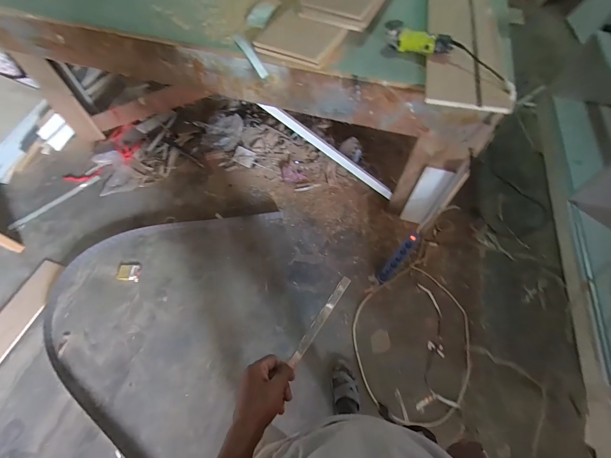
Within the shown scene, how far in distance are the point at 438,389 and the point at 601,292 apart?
94.3 cm

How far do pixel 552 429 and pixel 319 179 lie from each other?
1642mm

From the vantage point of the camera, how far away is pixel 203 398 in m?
1.28

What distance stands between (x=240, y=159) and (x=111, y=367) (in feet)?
4.44

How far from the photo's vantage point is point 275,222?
1.68m

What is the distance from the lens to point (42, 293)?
1.49 metres

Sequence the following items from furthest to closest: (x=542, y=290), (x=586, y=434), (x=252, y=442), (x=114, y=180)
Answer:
(x=114, y=180)
(x=542, y=290)
(x=586, y=434)
(x=252, y=442)

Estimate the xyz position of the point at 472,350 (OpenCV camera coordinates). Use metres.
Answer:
(0.792, 0.574, 1.361)

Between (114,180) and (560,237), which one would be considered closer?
(560,237)

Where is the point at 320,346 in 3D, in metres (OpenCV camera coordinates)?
(0.071, 0.570, 1.392)

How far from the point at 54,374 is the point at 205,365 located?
0.66 metres

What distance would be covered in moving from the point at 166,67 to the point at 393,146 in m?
1.48

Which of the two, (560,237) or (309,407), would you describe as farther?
(560,237)

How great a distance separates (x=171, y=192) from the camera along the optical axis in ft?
6.00

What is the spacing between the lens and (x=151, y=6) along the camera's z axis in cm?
135.3

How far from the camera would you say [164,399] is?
126.8 cm

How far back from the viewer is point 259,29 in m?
1.27

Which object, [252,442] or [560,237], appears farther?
[560,237]

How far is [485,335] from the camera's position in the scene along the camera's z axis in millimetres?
1394

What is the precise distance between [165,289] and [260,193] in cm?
76.7

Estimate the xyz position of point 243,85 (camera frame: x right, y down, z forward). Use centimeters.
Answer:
(-27.6, -64.4, 128.5)

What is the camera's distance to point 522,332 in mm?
1437

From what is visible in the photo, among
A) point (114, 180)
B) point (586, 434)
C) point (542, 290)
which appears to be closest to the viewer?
point (586, 434)
